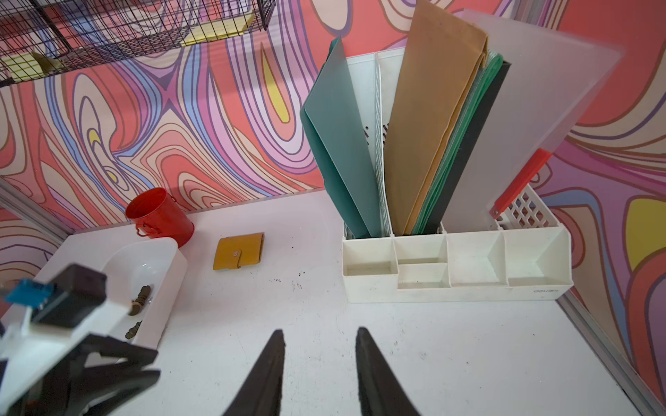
Query: If the camera pans left, will the red cup drift toward the middle of the frame?
Result: Yes
Query: The red cup lands on which side, right or left, if the image is flipped top-to-bottom?
Result: Left
